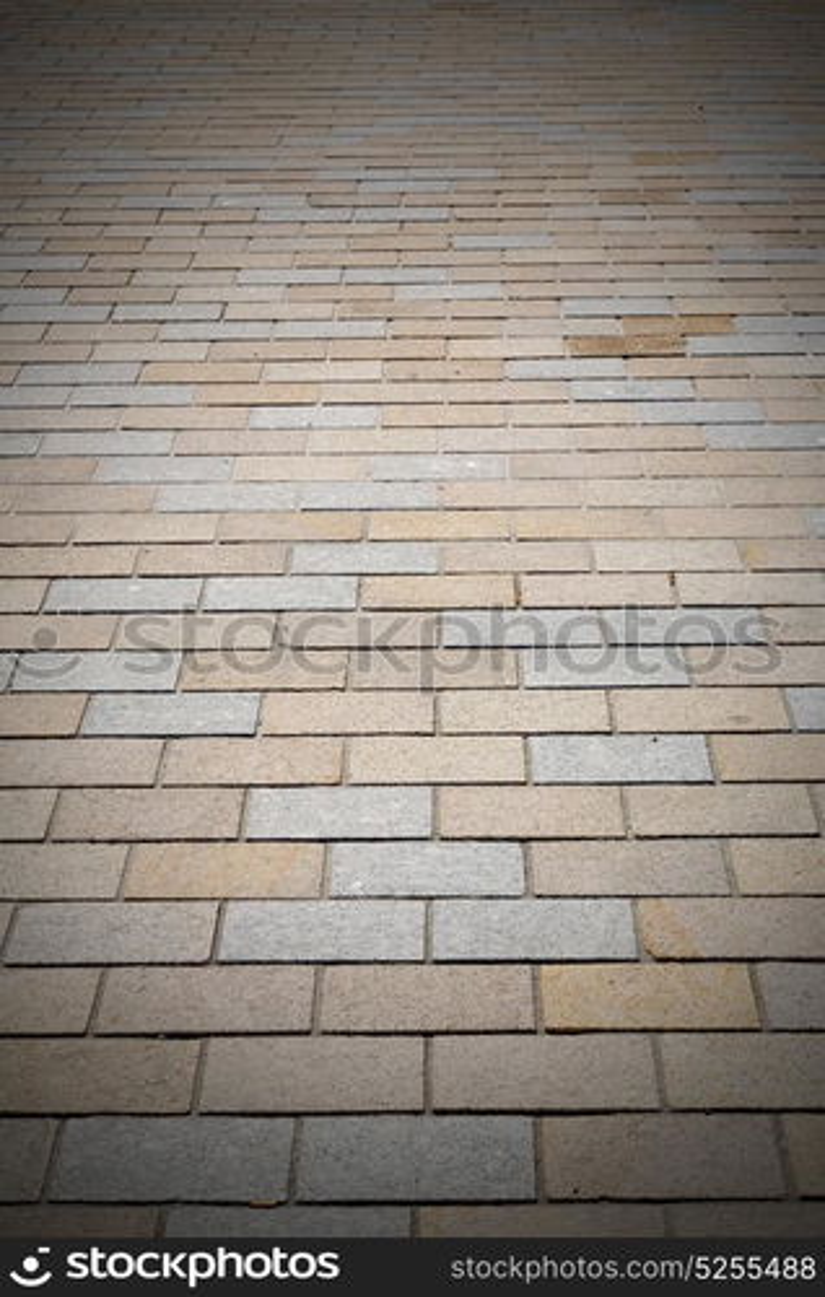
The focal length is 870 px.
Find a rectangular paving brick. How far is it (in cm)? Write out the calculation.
Position in the image: (662, 1158)
Endpoints: (546, 1155), (777, 1158)
Span in pixels = √((777 − 546)² + (1158 − 1155)²) = 231 px
Actual span ≈ 19.7 cm
Depth = focal length × actual span / span in pixels = 870 × 19.7 / 231 = 74.2 cm
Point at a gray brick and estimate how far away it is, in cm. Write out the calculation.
Position in the image: (289, 1223)
Endpoints: (167, 1223), (411, 1223)
Span in pixels = 411 − 167 = 244 px
Actual span ≈ 20.4 cm
Depth = focal length × actual span / span in pixels = 870 × 20.4 / 244 = 72.7 cm
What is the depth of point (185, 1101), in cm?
76.8
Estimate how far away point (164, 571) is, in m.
1.090
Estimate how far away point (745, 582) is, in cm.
107.6
